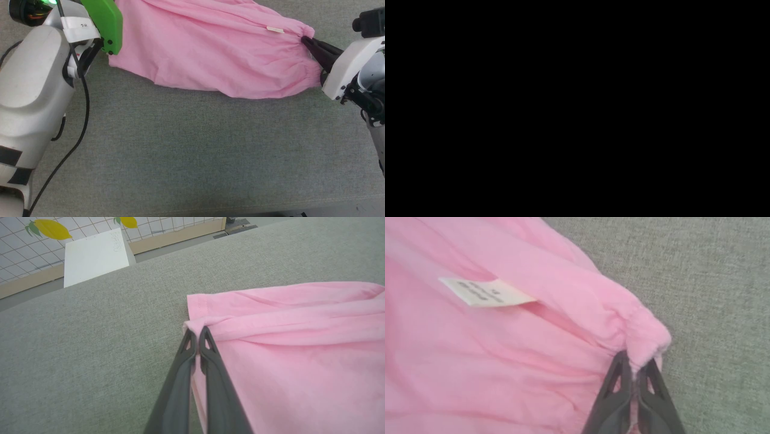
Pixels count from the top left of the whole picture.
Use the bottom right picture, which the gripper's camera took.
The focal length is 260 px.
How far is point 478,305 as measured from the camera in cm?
12.9

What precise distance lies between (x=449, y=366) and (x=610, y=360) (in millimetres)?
80

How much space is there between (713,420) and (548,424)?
0.220ft

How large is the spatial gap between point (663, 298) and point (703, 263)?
0.082 feet

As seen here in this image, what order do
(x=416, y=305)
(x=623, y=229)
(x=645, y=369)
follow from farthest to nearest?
(x=416, y=305), (x=623, y=229), (x=645, y=369)

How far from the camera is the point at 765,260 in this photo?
0.105 meters

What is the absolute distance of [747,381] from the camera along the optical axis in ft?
0.303

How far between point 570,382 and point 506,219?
0.100 metres

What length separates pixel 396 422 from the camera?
0.138 metres

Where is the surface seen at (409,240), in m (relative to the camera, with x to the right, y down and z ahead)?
(-0.097, -0.049, 0.171)

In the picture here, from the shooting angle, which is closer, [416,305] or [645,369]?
[645,369]

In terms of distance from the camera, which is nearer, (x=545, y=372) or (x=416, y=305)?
(x=545, y=372)

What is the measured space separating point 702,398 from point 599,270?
3.07 inches

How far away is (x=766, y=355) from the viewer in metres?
0.093

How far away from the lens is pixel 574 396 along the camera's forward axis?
4.49 inches

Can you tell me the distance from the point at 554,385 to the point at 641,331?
0.045m

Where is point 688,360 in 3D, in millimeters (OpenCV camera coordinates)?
(46, 15, 103)

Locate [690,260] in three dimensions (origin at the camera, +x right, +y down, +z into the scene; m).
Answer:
(0.053, -0.031, 0.118)

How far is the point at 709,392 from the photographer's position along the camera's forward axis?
0.317 feet

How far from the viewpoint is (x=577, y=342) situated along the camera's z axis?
0.387 ft

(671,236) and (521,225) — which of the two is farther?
(521,225)

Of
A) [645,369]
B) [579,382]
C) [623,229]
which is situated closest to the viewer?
[645,369]

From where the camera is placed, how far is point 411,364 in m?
0.147
